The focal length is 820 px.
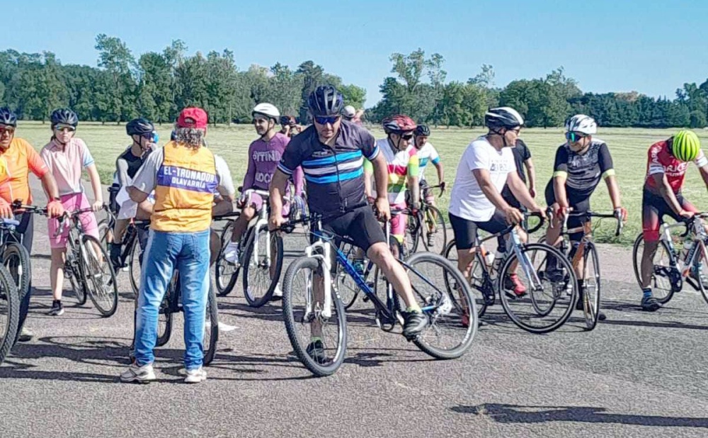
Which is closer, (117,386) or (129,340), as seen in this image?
(117,386)

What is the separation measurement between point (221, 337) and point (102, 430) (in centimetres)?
224

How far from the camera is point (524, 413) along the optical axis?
16.3 feet

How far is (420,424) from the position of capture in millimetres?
4789

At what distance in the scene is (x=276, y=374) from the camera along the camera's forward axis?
19.0 feet

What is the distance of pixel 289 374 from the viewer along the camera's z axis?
5.80 meters

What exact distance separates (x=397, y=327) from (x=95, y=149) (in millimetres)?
44107

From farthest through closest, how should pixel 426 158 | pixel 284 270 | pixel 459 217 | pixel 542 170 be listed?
pixel 542 170 → pixel 426 158 → pixel 284 270 → pixel 459 217

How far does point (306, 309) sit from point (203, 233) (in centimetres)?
89

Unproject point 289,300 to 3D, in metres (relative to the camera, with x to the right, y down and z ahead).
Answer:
(-0.44, 0.56, 5.58)

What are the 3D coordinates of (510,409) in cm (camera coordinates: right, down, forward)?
(96, 117, 504)

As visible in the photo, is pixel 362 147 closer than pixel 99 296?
Yes

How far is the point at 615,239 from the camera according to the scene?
1312cm

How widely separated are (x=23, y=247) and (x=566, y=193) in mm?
5005

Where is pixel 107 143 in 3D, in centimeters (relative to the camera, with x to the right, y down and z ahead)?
(-1701, -521, 5681)

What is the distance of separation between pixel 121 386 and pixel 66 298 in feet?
10.4

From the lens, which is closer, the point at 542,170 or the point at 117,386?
the point at 117,386

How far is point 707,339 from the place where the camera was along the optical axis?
22.5ft

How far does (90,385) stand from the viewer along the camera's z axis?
552cm

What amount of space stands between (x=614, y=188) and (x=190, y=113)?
4381 mm

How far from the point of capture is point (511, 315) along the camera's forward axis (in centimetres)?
721

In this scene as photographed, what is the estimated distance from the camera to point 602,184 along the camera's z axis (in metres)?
27.2

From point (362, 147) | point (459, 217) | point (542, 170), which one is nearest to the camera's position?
point (362, 147)
